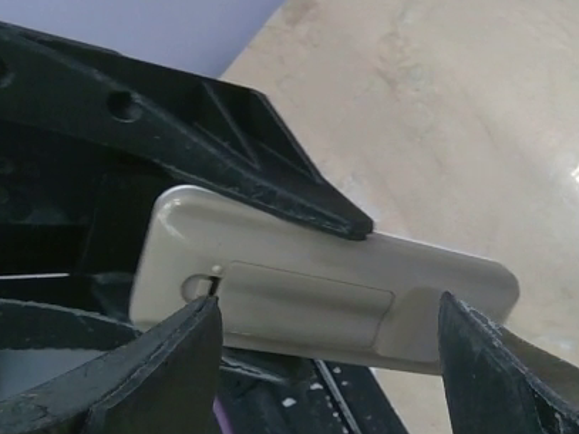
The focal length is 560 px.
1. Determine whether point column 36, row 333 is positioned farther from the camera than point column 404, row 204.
No
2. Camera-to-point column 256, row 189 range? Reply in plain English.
Maybe 6.5 in.
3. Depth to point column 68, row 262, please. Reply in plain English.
That's 8.3 in.
